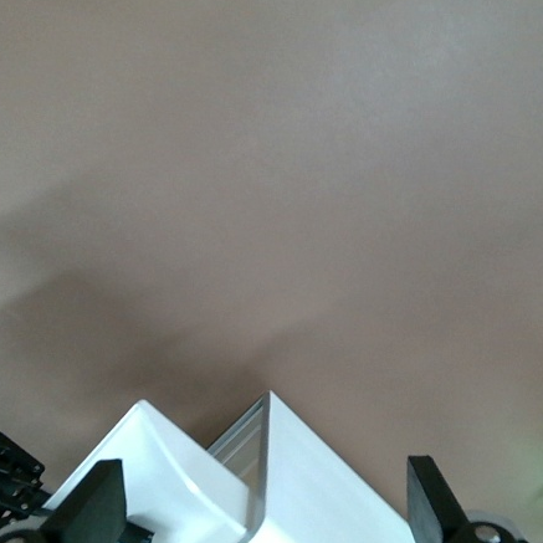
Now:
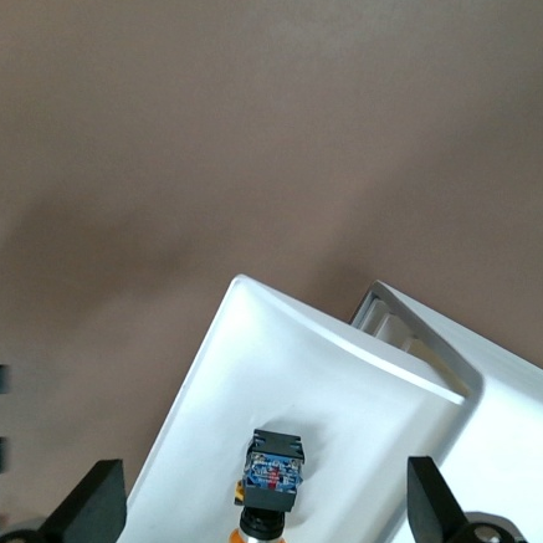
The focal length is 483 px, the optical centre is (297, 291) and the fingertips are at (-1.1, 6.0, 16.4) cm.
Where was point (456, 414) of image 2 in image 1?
[236, 542]
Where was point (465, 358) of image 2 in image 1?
[267, 496]
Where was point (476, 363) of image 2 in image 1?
[270, 503]
